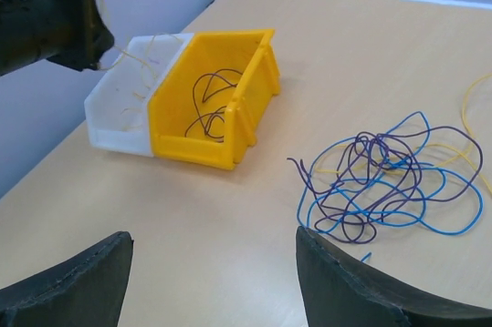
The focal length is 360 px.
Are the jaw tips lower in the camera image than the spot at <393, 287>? no
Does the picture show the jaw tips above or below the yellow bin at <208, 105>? below
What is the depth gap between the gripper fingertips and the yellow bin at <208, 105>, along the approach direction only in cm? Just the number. 34.1
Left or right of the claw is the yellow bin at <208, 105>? left
